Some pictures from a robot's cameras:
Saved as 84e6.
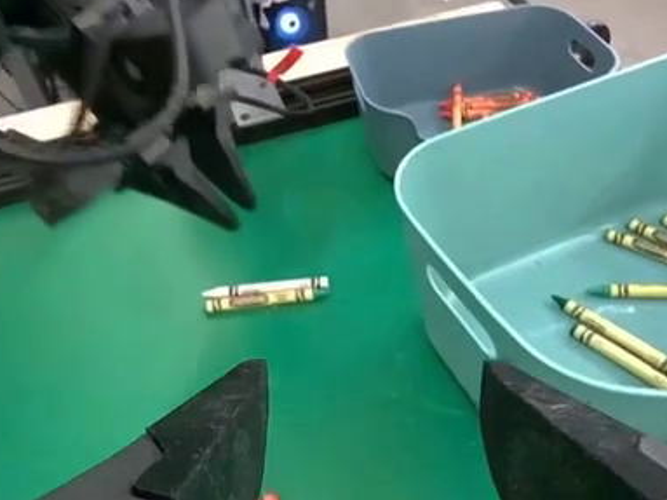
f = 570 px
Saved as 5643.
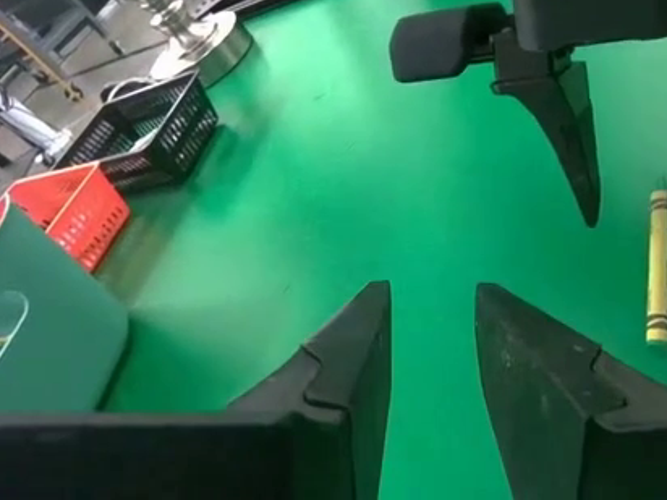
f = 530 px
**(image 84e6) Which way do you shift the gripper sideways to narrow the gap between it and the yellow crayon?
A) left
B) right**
B) right

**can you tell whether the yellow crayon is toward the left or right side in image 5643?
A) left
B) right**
B) right

